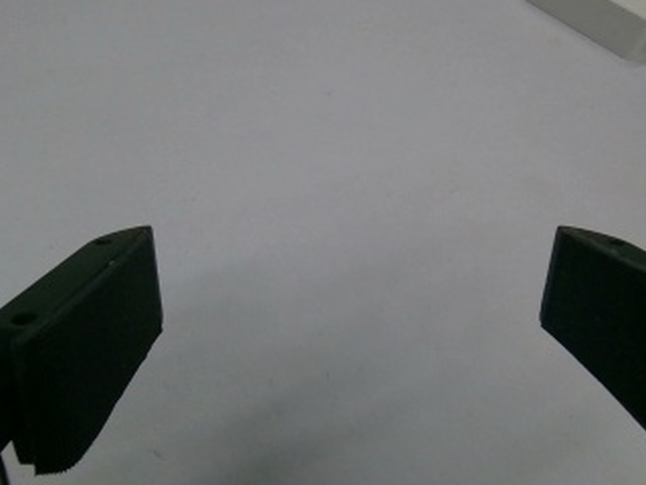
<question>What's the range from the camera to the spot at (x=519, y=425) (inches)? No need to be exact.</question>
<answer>5</answer>
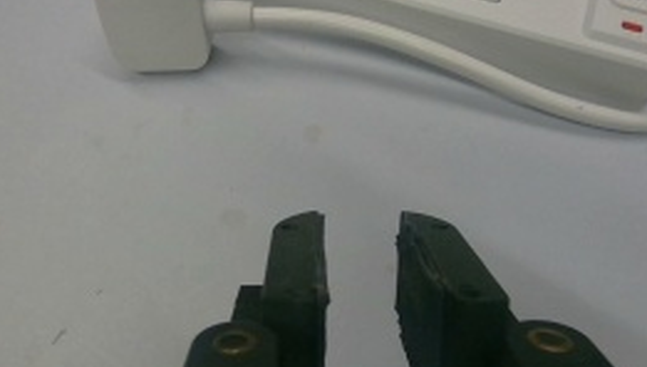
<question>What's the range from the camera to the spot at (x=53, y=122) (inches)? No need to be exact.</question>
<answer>8</answer>
